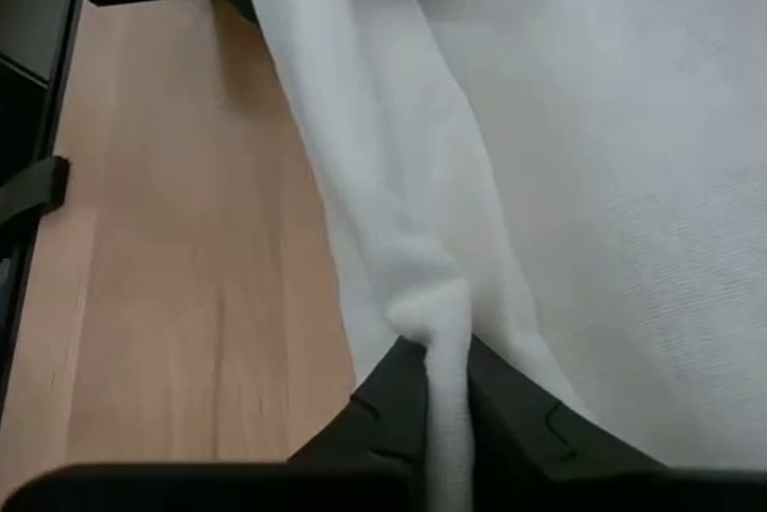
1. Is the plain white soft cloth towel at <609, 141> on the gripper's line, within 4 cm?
nope
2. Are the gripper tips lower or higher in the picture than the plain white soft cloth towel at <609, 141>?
lower
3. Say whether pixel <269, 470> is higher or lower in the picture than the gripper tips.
lower
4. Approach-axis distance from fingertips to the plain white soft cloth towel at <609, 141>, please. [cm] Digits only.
1.6
